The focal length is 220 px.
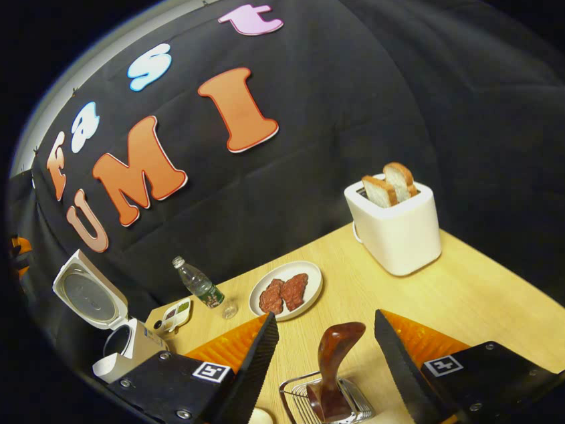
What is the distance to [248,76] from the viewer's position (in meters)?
0.52

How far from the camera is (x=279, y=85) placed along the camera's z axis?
1.742 ft

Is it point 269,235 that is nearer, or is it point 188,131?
point 188,131

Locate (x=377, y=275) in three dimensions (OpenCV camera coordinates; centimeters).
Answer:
(18.9, 14.6, 38.7)

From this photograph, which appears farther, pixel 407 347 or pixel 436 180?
pixel 436 180

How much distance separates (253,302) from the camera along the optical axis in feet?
1.58

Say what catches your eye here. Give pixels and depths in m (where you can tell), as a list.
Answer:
- table [492,303]: 0.175 m
- toaster [395,226]: 0.299 m
- bottle [196,283]: 0.459 m
- spoon [335,366]
- wire chopstick holder [325,403]

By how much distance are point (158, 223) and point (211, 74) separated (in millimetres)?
565

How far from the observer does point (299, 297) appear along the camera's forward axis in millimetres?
423

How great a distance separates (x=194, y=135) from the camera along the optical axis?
566 mm

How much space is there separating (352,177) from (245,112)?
396 millimetres

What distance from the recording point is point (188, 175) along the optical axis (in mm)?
603

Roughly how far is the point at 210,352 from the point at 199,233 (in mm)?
631

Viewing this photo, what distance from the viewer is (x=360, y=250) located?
493mm

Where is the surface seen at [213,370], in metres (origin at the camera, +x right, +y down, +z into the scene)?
(-0.033, 0.073, 0.063)

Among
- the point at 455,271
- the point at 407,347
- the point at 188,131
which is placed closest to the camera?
the point at 407,347

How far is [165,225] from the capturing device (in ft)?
2.15

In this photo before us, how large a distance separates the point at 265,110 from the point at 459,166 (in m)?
0.62
